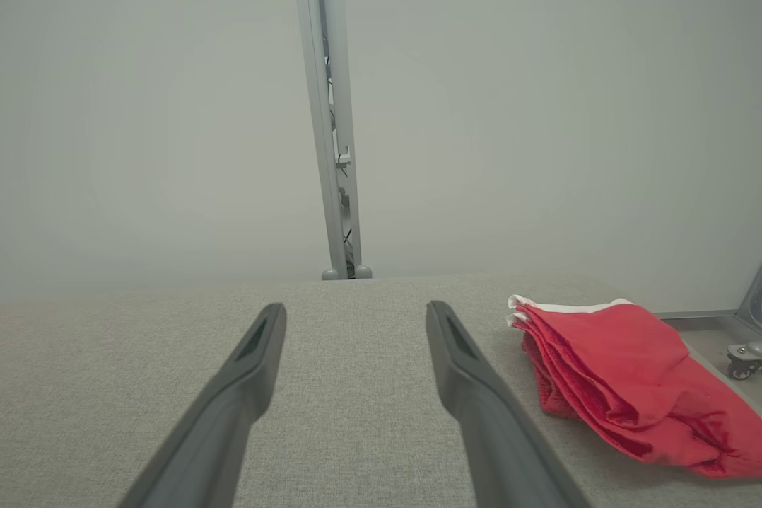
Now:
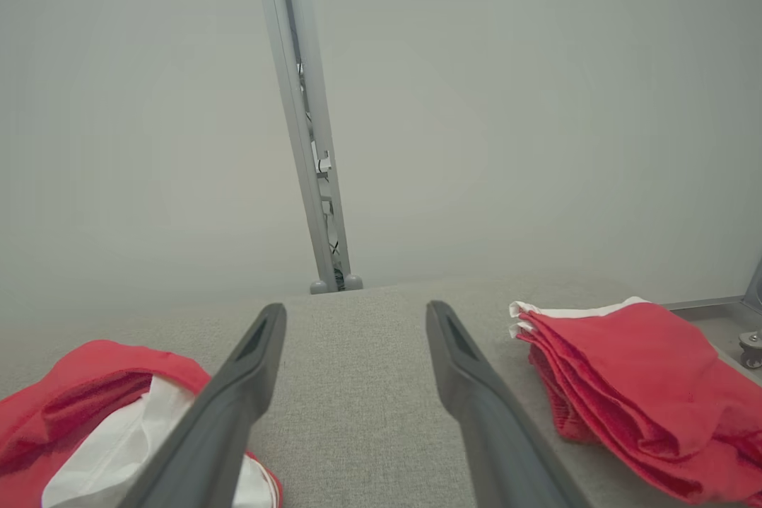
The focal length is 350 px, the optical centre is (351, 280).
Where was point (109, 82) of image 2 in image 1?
[145, 66]
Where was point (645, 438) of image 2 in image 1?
[611, 410]
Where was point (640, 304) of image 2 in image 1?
[625, 305]
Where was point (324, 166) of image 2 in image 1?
[343, 158]
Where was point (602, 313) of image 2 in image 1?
[590, 311]
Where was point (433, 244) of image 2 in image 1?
[441, 240]
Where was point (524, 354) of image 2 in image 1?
[518, 342]
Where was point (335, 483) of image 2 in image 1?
[349, 435]
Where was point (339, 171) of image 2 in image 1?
[357, 165]
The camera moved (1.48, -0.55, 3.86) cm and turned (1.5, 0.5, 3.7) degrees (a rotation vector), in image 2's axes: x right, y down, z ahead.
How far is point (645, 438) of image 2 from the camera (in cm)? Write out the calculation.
Match in image 1: (611, 410)
Lens distortion: too large to triangulate
Depth ≈ 17.7 cm
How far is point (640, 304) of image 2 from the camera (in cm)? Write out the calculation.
Match in image 1: (625, 305)
Lens distortion: small
Corrected for the turn = (625, 305) rotated by (-1.5, -0.5, -3.7) degrees = (622, 296)
Shift in x = 622 − 640 = -18 px
Pixels from centre = 622 − 351 = 271 px
Depth = (focal length × move right − pixels from centre × move ahead) / shift = (350 × 1.48 − 271 × 3.86) / (-18) = (518 − 1046.06) / (-18) = -528.06 / (-18) = 29.3 cm
